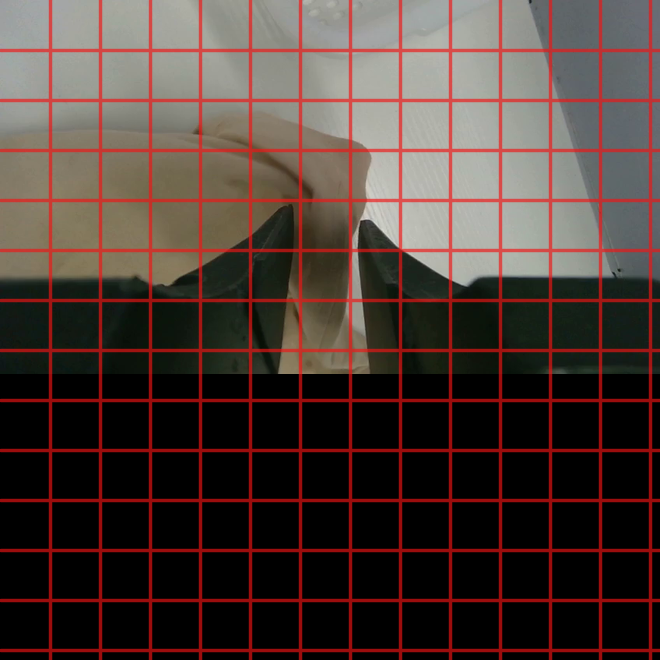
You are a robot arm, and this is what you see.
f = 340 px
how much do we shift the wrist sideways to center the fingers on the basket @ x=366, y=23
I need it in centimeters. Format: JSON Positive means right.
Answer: {"right_cm": 3.0}
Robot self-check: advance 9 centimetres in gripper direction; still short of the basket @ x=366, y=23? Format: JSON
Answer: {"value": true}
